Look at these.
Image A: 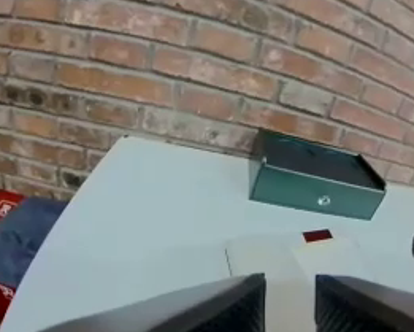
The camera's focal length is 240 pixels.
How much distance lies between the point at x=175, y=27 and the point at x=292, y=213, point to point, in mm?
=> 376 mm
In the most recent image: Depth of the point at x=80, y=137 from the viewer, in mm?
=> 516 mm
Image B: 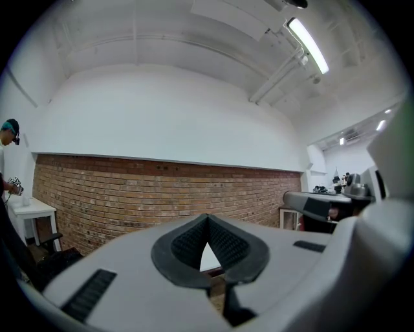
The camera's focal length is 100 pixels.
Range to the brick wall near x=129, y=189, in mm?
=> 816 mm
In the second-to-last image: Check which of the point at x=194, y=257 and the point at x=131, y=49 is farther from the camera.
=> The point at x=131, y=49
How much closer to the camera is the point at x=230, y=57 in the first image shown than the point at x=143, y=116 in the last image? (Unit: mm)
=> 463 mm
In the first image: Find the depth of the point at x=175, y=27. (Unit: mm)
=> 400 mm
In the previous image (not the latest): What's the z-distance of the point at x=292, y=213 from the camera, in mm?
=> 370 mm
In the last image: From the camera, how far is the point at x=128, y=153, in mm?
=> 761 mm
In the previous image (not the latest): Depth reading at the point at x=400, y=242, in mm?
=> 334 mm
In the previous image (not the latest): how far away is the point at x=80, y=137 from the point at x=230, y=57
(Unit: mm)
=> 348 mm
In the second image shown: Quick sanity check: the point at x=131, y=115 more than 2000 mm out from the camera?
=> Nope
